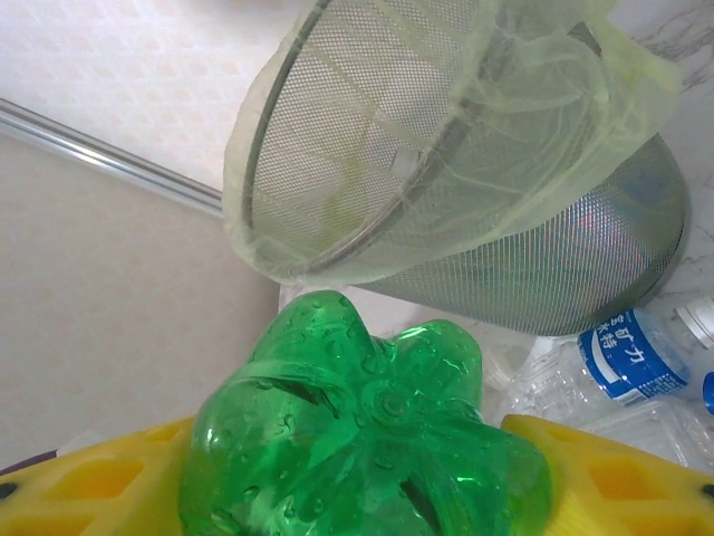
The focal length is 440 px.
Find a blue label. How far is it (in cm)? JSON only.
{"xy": [620, 357], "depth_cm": 30.6}
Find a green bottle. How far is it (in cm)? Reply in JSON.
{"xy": [348, 432], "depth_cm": 7.1}
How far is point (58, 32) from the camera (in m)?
0.60
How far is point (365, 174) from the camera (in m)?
0.43
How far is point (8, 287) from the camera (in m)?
0.64
